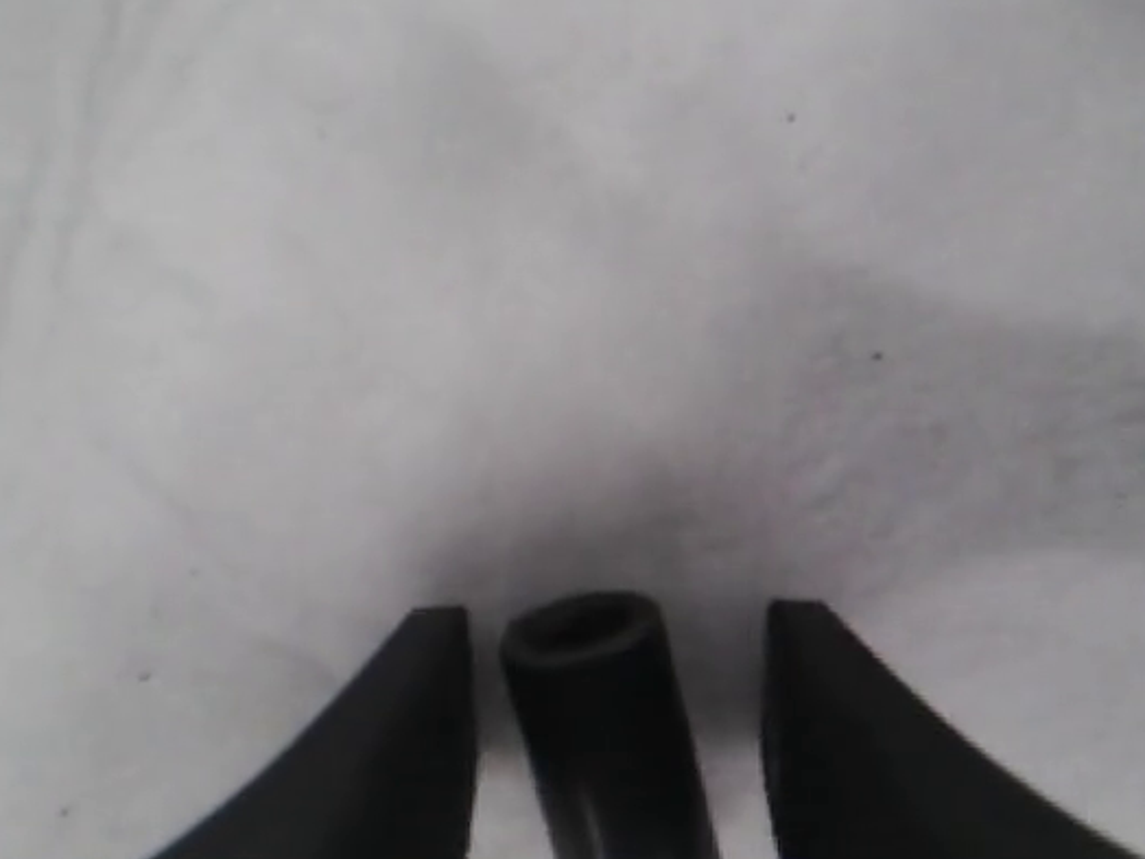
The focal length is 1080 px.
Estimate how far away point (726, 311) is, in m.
0.117
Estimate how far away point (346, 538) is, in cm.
11.9
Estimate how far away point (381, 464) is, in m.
0.118
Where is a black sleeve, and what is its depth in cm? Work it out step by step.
Pixel: (612, 777)
Endpoints: (541, 795), (693, 753)
Size in the image = √((693 - 541)² + (795 - 753)²) = 158 px
Physical size ≈ 1.6 cm
Distance from the camera = focal length · physical size / size in the image = 1080 · 1.6 / 158 = 10.9 cm
